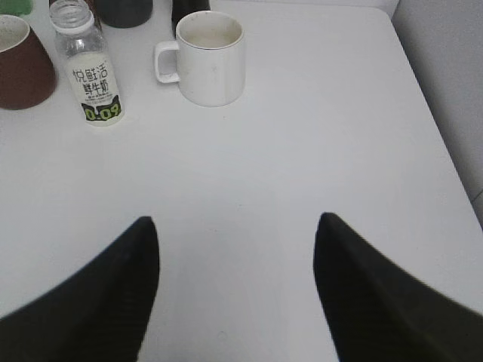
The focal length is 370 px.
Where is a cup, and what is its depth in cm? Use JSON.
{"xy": [27, 73], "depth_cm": 43.0}
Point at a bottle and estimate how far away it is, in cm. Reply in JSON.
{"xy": [81, 44], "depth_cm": 37.3}
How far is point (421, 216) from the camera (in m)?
0.398
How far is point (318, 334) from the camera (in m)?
0.321
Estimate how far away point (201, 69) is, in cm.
43.9
